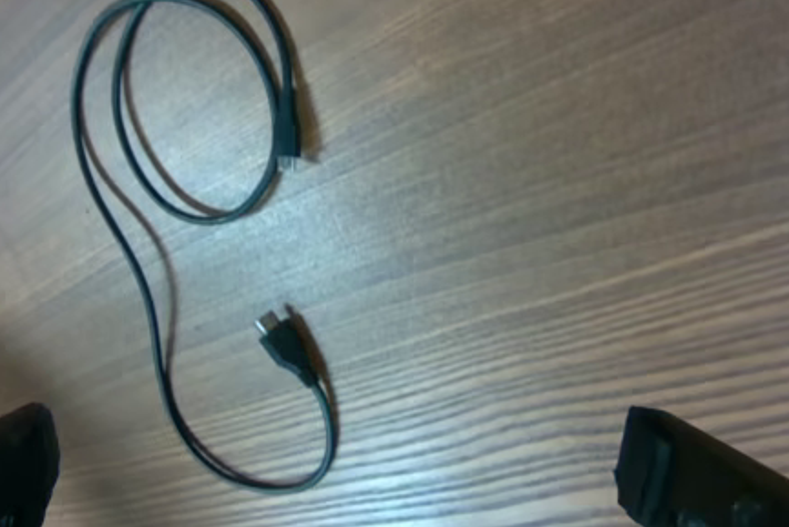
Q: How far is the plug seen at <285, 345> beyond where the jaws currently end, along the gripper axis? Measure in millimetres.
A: 220 mm
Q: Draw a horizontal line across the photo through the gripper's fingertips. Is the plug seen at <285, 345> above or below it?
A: above
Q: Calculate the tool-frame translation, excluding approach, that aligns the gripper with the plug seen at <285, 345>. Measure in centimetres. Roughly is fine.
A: left: 4 cm, down: 15 cm
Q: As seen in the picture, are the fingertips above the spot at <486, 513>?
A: yes
